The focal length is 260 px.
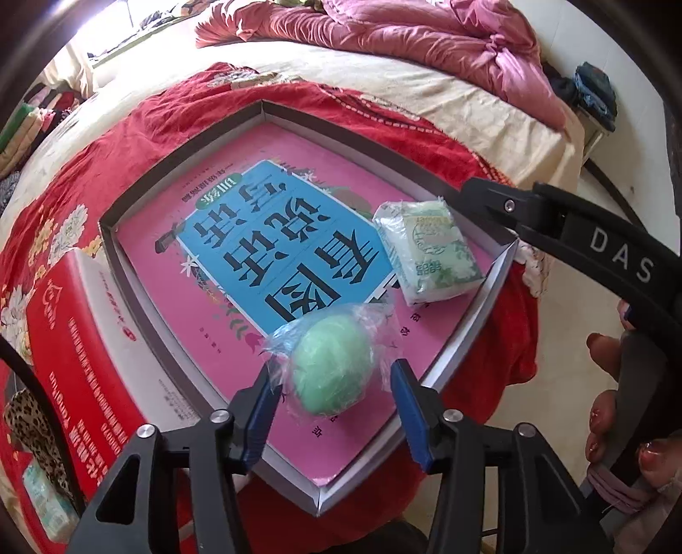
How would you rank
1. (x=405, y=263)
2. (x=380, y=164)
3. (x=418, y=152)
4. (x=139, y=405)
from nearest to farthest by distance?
1. (x=139, y=405)
2. (x=405, y=263)
3. (x=380, y=164)
4. (x=418, y=152)

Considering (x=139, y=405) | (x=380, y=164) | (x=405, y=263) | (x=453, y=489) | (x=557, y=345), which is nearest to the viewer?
(x=453, y=489)

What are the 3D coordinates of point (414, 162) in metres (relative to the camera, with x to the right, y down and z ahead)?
(0.061, -0.109, 0.184)

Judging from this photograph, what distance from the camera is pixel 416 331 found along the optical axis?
0.165 metres

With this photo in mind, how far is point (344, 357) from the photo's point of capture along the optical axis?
0.118m

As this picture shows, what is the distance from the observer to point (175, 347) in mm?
154

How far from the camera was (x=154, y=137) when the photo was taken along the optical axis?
0.264 m

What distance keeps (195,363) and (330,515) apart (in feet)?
0.449

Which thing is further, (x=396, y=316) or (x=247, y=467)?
(x=396, y=316)

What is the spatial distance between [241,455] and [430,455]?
0.056m

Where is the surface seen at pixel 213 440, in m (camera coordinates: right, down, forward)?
(-0.037, 0.042, 0.062)

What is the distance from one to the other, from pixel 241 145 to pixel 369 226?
0.171m

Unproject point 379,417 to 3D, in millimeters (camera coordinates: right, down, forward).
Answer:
(24, 71, 144)

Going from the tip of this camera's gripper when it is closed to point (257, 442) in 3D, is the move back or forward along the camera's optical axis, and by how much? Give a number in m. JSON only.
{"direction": "back", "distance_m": 0.055}

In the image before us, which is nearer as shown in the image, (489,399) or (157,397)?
(157,397)

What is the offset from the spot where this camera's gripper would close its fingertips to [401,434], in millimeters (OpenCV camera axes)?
(32, 35, -12)

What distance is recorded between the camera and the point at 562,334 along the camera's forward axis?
2.251 feet

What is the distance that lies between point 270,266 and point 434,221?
0.118m

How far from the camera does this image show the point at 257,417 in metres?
0.079

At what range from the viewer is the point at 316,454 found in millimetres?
134

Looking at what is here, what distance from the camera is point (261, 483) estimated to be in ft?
0.430

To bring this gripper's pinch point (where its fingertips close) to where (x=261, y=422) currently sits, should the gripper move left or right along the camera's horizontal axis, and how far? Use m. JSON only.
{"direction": "left", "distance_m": 0.027}

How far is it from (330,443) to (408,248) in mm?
128

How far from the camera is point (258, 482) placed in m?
0.131

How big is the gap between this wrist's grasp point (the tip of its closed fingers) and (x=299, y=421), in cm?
4.7

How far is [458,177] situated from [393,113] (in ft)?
0.376
